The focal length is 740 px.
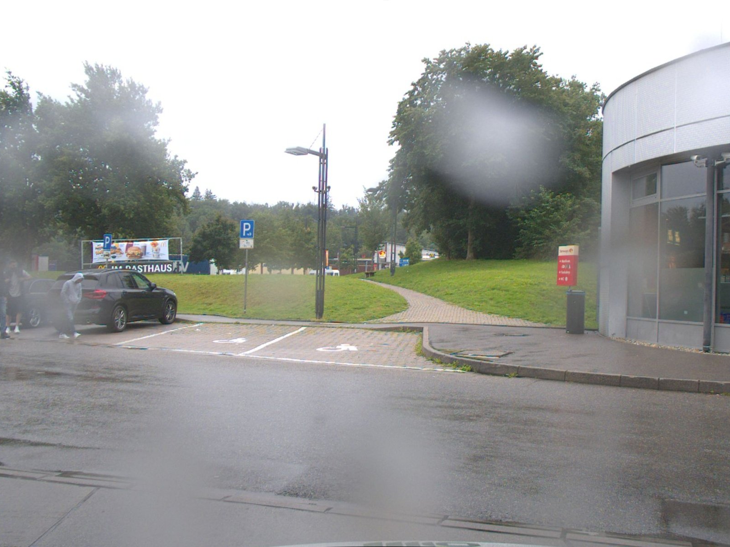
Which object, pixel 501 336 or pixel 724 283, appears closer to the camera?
pixel 724 283

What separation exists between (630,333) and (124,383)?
36.9 feet

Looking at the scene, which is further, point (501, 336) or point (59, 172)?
point (59, 172)

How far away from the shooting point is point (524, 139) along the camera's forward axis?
133ft

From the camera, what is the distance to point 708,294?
1371 centimetres

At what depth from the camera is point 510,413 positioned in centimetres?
808

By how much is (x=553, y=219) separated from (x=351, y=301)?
18248 millimetres

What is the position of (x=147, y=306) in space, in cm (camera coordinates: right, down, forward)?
(-630, 90, 2151)

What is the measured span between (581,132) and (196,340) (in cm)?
3015

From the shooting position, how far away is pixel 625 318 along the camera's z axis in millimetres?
16721

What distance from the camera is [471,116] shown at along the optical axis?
137 feet

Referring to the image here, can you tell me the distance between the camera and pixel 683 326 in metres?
14.6

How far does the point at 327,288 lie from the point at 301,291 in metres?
0.98

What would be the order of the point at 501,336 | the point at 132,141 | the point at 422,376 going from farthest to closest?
the point at 132,141, the point at 501,336, the point at 422,376

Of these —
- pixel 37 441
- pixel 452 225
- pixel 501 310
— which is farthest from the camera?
pixel 452 225

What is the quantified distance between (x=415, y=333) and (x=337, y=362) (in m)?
5.38

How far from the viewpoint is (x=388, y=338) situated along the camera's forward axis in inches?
682

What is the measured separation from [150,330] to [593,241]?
86.6ft

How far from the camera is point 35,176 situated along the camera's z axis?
51.9 m

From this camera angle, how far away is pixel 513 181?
43877 mm

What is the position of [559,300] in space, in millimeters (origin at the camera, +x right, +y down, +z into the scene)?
(7409, 967, 27953)

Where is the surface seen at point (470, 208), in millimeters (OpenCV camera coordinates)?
(6660, -3868, 46246)

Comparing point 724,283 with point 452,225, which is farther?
point 452,225
